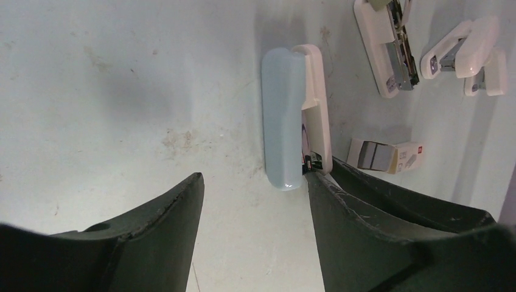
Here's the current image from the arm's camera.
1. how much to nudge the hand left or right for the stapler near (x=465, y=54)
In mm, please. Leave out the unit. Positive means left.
-212
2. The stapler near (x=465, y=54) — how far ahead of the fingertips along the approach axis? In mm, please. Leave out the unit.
157
